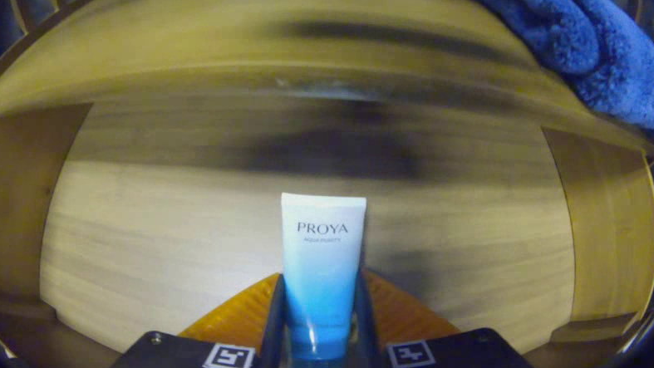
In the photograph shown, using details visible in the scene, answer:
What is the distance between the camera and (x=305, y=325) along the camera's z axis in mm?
118

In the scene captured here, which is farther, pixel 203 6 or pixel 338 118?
pixel 338 118

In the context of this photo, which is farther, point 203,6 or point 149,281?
point 149,281

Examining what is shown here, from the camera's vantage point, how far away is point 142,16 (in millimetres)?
100

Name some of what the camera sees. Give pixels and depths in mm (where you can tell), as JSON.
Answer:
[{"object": "white-and-blue tube", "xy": [321, 282], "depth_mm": 123}, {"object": "wooden countertop", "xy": [248, 32], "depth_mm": 83}, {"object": "open drawer", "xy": [157, 231], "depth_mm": 162}, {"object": "blue fluffy towel", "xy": [572, 32]}]

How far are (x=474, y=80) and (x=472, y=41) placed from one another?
3.3 cm

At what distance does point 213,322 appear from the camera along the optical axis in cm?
8.6

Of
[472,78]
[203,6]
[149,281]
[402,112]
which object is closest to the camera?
[472,78]

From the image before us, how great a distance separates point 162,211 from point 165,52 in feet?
0.431

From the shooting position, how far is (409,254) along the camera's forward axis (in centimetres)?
16.5

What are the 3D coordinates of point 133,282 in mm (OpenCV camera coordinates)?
(-139, 83, 147)

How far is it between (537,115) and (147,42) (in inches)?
6.47

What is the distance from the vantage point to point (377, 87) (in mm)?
78

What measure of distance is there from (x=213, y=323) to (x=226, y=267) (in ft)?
0.241

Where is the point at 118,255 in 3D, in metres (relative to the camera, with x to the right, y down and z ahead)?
(-0.155, 0.063, 0.153)

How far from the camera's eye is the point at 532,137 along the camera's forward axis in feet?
0.673

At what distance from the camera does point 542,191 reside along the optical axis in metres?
0.185

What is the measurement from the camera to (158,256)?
15.6cm
